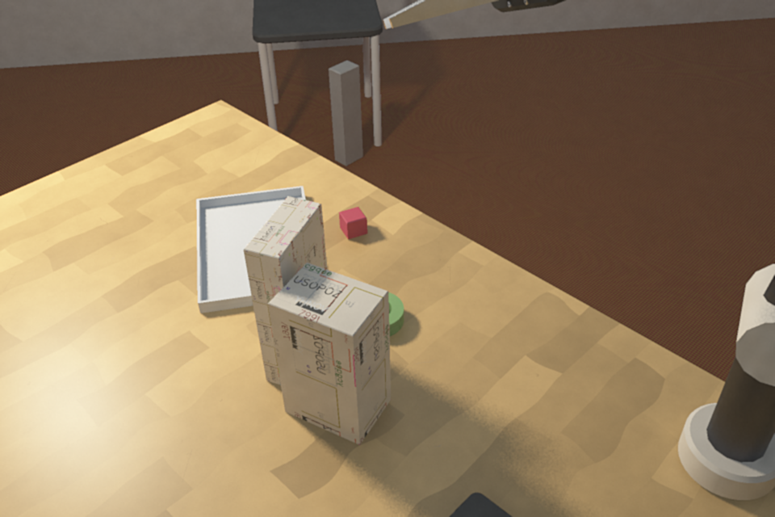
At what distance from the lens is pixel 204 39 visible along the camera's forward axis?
345.6 centimetres

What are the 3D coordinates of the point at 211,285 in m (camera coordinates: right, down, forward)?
(-0.215, 0.033, 0.945)

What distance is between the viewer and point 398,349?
0.863 meters

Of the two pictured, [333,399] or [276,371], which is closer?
[333,399]

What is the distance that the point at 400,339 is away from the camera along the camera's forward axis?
874 mm

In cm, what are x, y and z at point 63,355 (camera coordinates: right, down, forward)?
(-36.2, 10.9, 86.4)

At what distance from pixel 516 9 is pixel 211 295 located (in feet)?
1.620

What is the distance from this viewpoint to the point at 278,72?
132.27 inches

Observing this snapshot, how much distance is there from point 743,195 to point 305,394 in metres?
2.280

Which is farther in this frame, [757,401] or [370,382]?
[370,382]

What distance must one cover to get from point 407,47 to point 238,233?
2689 millimetres

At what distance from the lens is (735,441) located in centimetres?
68.9

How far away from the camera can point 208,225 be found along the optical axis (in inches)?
40.84

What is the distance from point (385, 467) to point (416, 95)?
2587 millimetres

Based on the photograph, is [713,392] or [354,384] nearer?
[354,384]

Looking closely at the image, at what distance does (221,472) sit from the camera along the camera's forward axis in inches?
29.26

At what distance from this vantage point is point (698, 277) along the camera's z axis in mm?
2296

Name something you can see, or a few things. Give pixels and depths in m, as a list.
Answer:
- box [333,350]: 0.693 m
